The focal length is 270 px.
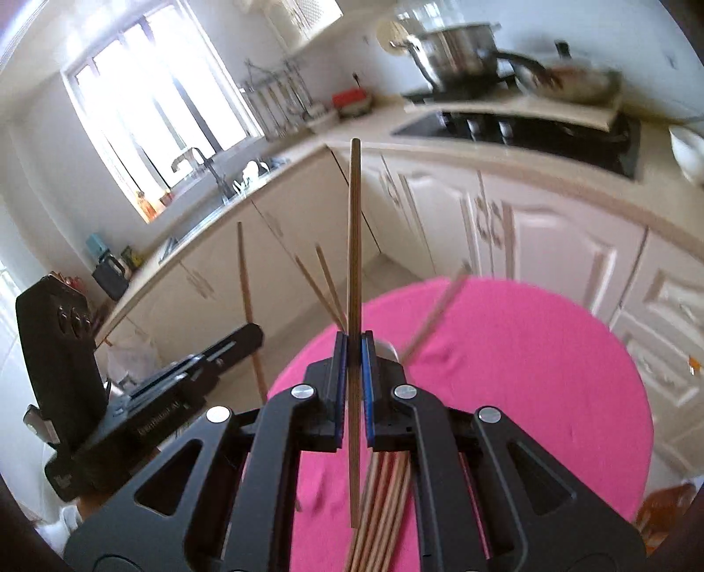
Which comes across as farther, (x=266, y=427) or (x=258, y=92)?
(x=258, y=92)

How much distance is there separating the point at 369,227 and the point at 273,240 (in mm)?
522

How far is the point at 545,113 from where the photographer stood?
388 mm

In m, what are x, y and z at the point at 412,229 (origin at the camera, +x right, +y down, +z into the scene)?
(0.233, -0.165, 1.052)

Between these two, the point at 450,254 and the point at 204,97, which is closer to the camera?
the point at 450,254

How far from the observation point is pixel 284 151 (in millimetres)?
1428

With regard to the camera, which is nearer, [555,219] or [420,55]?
[555,219]

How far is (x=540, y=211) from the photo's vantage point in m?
0.459

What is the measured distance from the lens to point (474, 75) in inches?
22.52

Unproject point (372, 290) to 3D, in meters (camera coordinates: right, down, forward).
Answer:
(0.103, 0.105, 1.484)

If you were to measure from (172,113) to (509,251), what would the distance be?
6.194 feet

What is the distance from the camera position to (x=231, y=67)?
1164mm

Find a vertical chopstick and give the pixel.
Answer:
(354, 229)

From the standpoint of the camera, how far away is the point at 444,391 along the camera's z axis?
0.994ft

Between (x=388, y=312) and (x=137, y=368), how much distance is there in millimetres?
1277

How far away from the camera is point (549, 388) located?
23.8 cm

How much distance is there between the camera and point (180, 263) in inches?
39.80

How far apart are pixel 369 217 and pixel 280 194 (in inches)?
18.18
